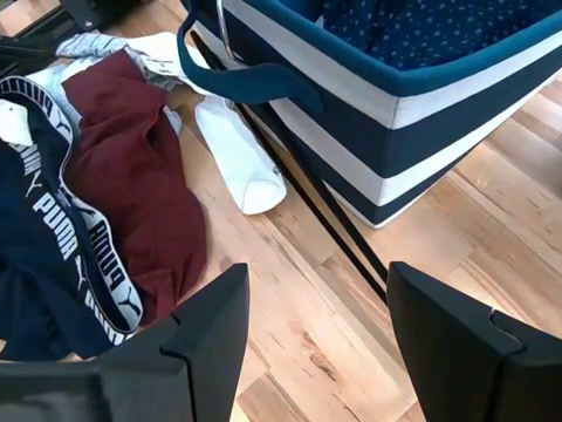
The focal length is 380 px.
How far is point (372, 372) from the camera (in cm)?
33.4
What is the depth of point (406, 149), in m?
0.199
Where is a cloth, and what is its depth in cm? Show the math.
Pixel: (123, 175)
Edge pixels: (87, 201), (182, 172)
Size in the image = √((182 - 87)² + (201 - 172)²) = 99 px
Real size ≈ 10.9 cm
Distance = focal length · real size / size in the image = 380 · 10.9 / 99 = 41.8 cm
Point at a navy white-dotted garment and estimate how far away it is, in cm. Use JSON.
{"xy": [417, 34], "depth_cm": 37.0}
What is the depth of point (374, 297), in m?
0.358
